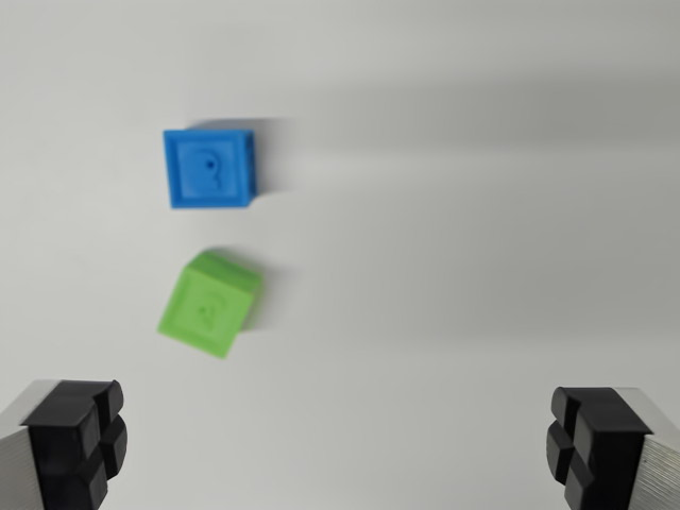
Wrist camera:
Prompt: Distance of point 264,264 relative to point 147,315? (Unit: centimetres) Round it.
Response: The distance is about 11 centimetres.

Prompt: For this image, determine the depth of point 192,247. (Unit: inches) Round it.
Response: Somewhere near 17 inches.

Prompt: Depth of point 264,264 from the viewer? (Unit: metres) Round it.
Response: I'd estimate 0.44 metres.

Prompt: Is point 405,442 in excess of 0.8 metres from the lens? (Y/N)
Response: N

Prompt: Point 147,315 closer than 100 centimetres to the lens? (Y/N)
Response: Y

